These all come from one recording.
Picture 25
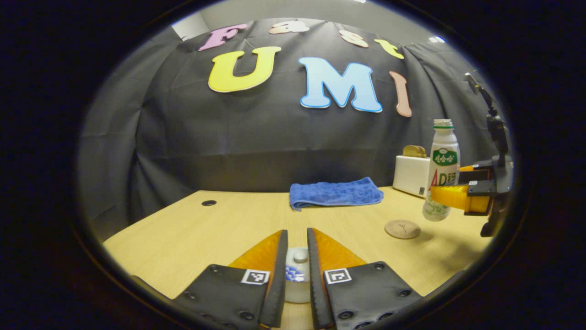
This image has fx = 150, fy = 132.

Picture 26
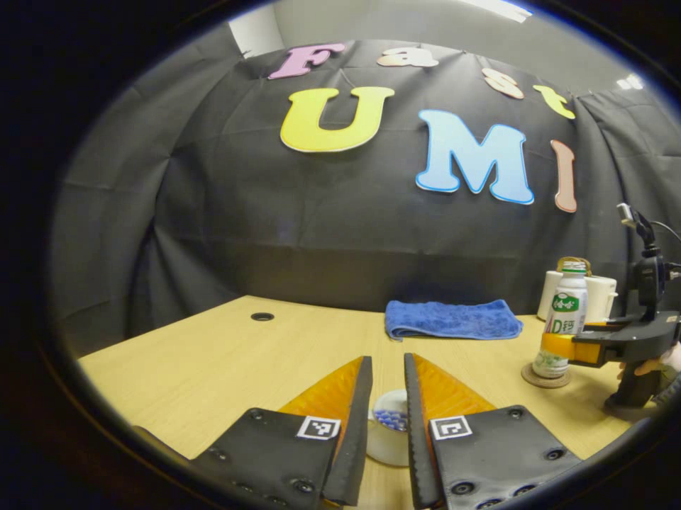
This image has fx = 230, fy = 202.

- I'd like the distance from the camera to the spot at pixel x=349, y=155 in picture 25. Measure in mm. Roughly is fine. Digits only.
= 604
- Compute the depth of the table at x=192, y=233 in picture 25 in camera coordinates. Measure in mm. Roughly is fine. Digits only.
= 261
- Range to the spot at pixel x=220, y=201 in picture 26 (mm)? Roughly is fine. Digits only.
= 646
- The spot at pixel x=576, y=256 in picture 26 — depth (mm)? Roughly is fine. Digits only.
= 457
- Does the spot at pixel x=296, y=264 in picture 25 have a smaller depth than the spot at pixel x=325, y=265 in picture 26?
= Yes
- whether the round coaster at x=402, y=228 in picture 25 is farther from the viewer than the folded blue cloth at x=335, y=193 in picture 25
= No
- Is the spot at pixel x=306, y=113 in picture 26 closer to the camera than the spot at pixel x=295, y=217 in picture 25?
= No
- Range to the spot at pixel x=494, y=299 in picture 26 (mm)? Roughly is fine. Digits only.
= 569
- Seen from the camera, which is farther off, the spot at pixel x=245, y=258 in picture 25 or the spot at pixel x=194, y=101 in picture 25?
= spot at pixel x=194, y=101 in picture 25
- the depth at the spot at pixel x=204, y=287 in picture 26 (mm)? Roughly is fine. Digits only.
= 683
